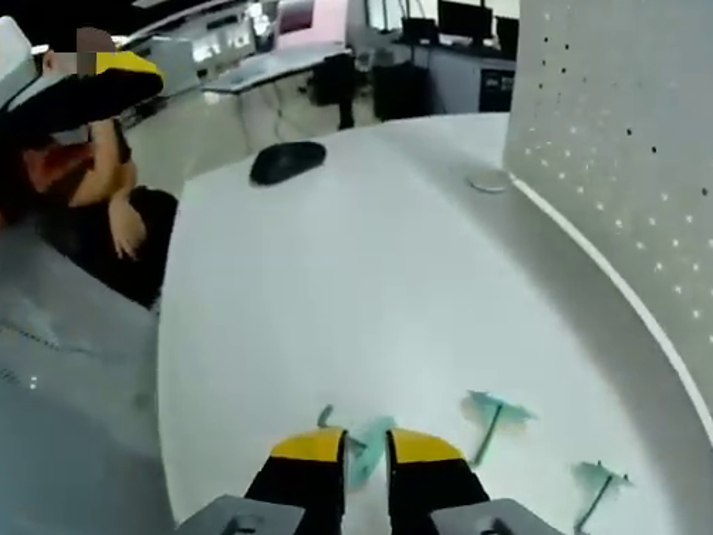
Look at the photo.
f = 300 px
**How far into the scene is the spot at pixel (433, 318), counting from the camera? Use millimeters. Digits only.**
198

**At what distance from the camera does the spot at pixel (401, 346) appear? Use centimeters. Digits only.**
18.6

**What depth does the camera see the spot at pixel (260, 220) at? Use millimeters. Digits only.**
297

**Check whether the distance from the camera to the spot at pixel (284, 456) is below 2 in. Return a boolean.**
false

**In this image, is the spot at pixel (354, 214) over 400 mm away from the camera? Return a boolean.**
false

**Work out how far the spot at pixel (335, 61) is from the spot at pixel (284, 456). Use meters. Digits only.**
0.642

